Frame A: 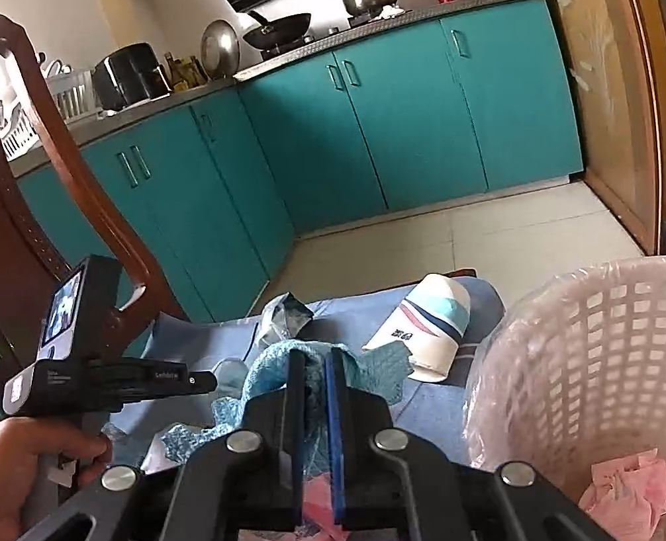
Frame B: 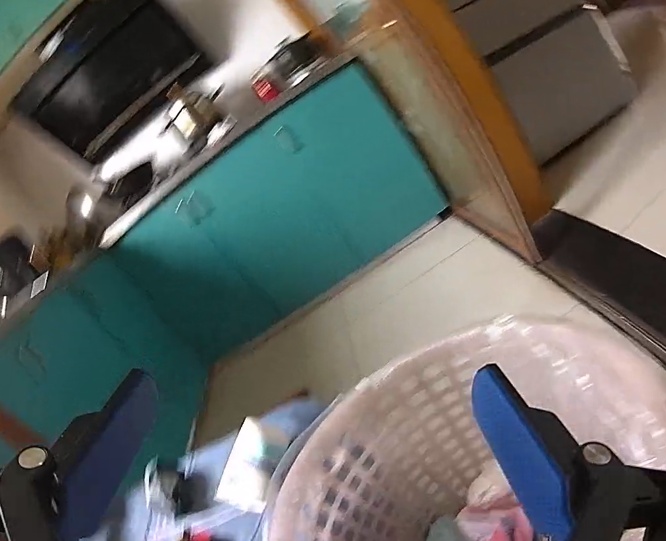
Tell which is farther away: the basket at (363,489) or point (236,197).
Point (236,197).

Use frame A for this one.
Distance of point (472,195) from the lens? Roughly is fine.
154 centimetres.

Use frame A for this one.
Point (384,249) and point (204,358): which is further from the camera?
Point (384,249).

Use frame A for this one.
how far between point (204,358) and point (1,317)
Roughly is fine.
25 centimetres.

